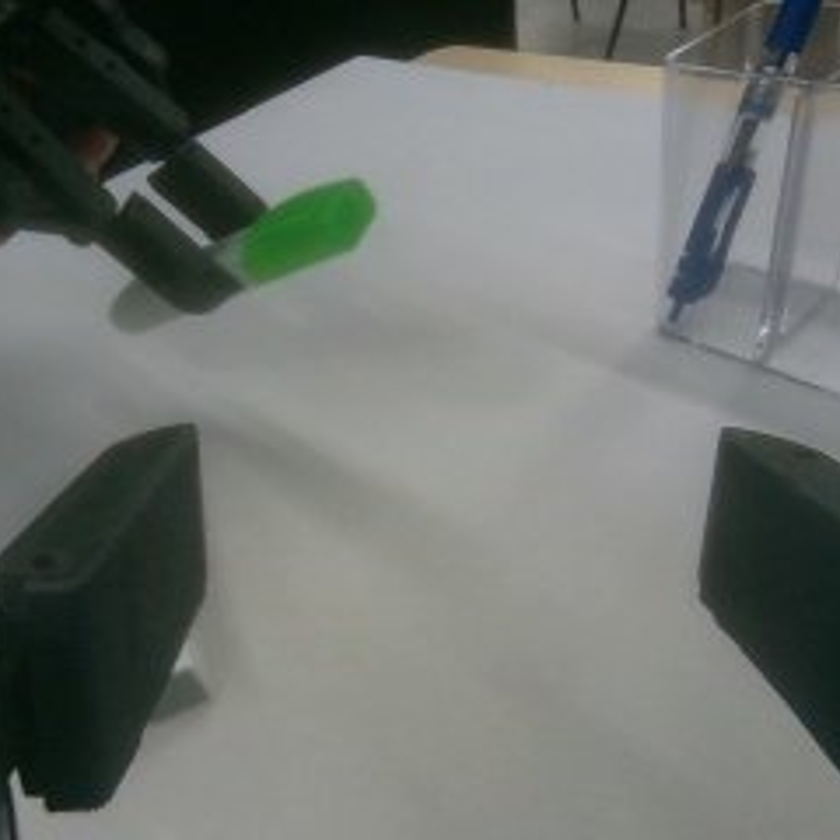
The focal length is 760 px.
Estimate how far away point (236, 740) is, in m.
0.203
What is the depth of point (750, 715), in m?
0.183
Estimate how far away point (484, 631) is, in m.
0.214
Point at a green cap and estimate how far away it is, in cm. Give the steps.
Pixel: (309, 229)
Edge pixels: (241, 254), (372, 203)
Size in pixels = √((372 − 241)² + (254 − 203)²) = 141 px
Actual size ≈ 4.2 cm
Depth = focal length × actual size / size in pixels = 760 × 4.2 / 141 = 22.6 cm
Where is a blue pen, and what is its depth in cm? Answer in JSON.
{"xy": [715, 218], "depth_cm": 24.7}
